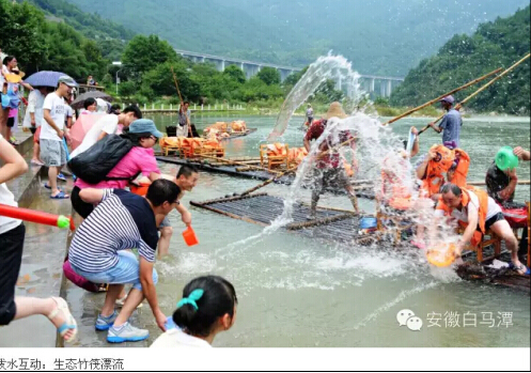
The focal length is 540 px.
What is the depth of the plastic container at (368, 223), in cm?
585.9
